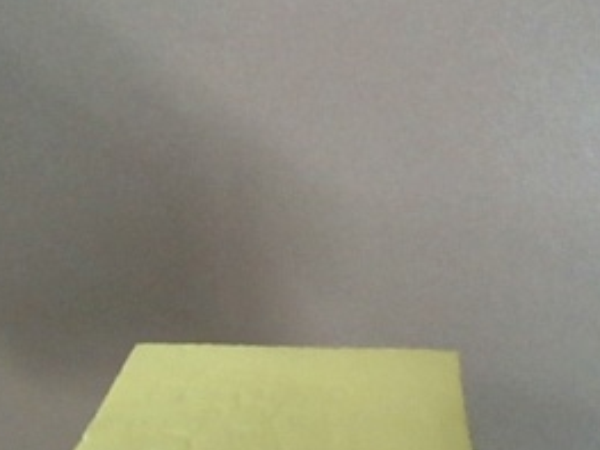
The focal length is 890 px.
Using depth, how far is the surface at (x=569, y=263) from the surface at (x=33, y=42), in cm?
roughly 15.8 cm
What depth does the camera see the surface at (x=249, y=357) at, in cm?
roughly 16.2 cm
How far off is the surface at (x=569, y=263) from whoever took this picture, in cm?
roughly 24.3 cm
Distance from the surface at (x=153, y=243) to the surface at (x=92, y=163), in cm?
roughly 2.8 cm
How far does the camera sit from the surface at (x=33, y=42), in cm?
roughly 23.8 cm
